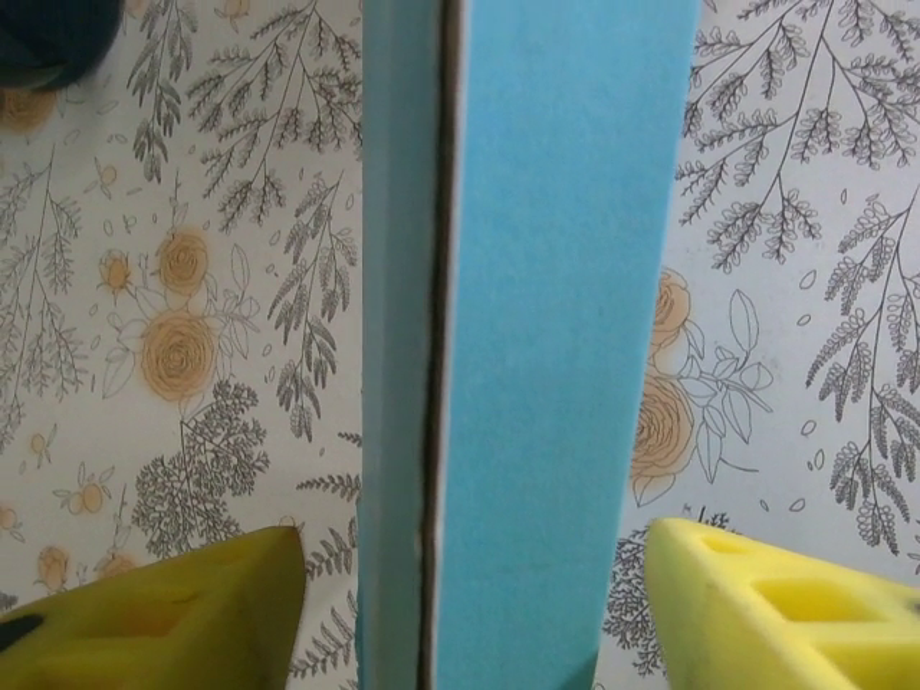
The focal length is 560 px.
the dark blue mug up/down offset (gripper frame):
Up: 9 centimetres
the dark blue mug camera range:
25 centimetres
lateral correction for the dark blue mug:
Left
